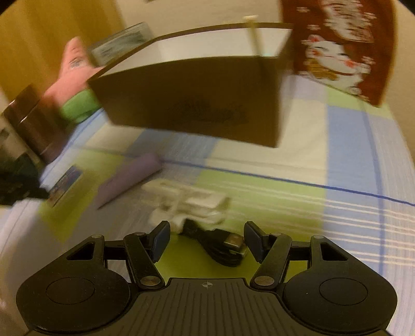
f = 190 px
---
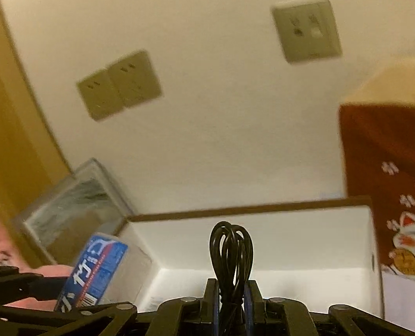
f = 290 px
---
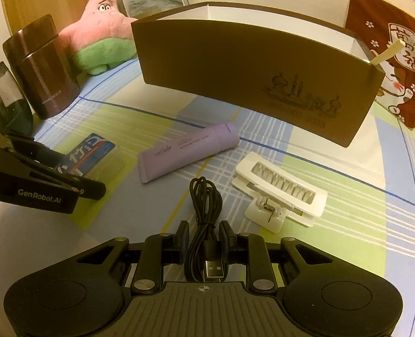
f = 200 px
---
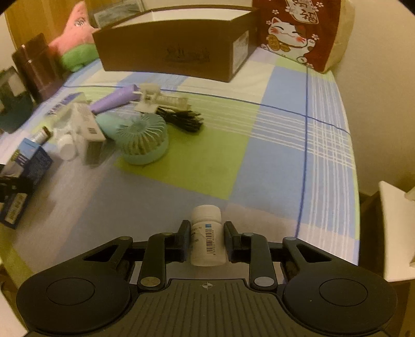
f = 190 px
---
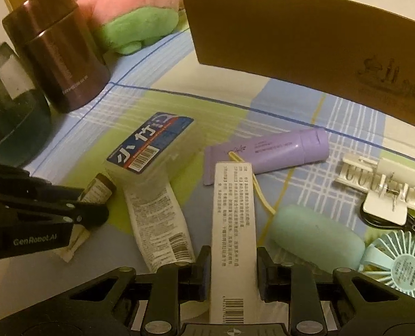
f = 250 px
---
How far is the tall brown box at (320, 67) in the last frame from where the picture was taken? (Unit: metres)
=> 0.247
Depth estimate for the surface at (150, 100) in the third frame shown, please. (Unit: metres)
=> 0.297
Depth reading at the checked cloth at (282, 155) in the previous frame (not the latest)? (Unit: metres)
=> 0.222
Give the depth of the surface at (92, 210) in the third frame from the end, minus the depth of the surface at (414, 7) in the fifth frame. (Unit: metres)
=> -0.077
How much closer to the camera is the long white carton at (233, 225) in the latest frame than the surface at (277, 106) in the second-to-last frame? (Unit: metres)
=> 0.139
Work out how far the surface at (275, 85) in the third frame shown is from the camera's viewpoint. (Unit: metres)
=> 0.220
